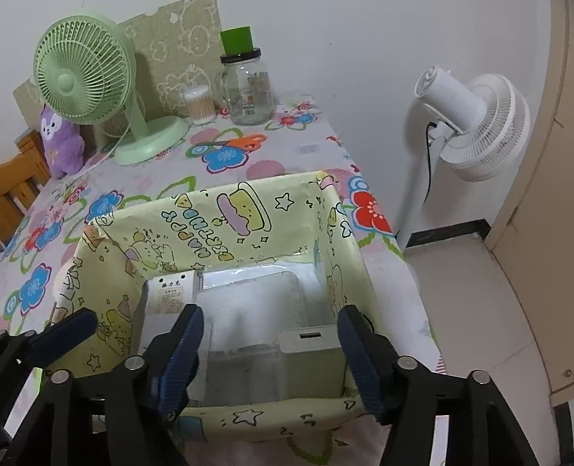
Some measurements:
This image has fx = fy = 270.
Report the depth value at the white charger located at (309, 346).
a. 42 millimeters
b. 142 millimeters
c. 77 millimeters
b
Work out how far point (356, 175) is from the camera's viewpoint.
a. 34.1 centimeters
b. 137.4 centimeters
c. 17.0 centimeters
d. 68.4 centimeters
a
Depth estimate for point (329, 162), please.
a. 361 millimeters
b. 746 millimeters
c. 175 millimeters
a
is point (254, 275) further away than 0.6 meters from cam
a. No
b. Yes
a
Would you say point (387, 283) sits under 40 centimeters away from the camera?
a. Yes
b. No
a
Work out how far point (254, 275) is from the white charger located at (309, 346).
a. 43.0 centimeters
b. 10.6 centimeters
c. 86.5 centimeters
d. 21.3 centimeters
b
